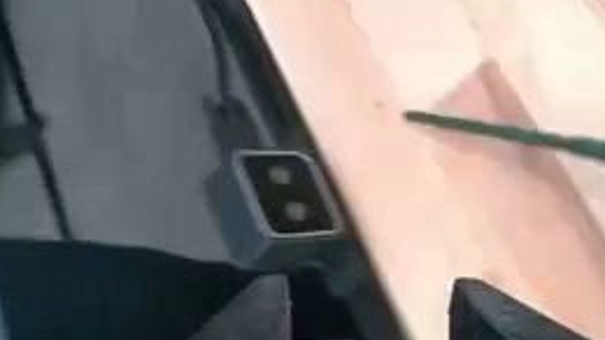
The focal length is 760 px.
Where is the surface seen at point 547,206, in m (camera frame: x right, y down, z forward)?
(0.090, 0.013, 0.276)

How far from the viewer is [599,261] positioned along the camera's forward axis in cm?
26.2

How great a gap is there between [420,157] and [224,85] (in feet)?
0.356

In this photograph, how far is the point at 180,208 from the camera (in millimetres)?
1899

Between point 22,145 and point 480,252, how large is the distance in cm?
244.4

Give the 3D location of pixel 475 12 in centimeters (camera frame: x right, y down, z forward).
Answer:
(6.9, -6.2, 30.0)

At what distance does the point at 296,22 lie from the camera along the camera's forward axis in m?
0.371

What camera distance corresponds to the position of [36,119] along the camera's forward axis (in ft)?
8.104

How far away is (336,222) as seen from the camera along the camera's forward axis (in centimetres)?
33.0

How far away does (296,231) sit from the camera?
0.314 m

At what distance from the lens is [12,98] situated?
2498mm

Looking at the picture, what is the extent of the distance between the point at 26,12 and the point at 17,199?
0.627m

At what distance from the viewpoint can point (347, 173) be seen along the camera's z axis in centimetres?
34.4

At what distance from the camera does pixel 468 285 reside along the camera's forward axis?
10.3 centimetres

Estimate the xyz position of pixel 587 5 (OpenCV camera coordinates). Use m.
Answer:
(0.102, -0.058, 0.267)

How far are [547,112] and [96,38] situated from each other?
6.851 feet

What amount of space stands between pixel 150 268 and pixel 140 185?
1203 mm

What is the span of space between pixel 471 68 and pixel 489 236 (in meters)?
0.067
